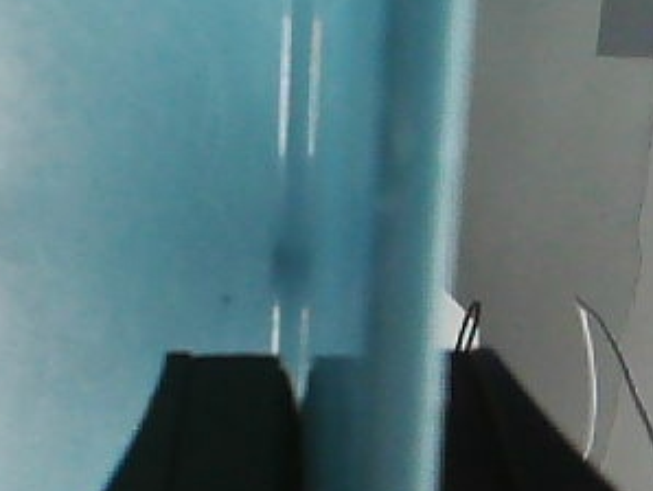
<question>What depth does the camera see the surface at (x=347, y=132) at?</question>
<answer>~0.145 metres</answer>
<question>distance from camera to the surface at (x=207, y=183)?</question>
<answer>~0.173 metres</answer>
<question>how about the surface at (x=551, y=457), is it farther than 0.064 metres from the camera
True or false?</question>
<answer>True</answer>
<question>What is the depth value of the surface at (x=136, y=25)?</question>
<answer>~0.161 metres</answer>
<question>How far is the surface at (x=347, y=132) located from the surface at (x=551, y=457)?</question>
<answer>~0.066 metres</answer>
